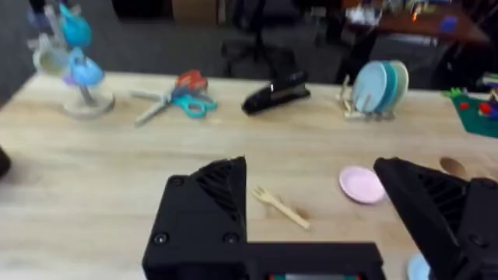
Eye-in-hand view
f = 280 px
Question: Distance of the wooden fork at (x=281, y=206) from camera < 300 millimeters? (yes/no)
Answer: no

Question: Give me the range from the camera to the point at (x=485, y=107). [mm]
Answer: 694 millimeters

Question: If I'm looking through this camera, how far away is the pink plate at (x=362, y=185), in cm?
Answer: 51.7 centimeters

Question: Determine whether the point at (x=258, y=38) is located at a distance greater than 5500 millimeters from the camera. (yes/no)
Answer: no

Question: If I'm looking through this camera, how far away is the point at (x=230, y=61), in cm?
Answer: 243.4 centimeters

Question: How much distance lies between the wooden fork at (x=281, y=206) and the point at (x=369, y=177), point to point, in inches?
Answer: 7.2 inches

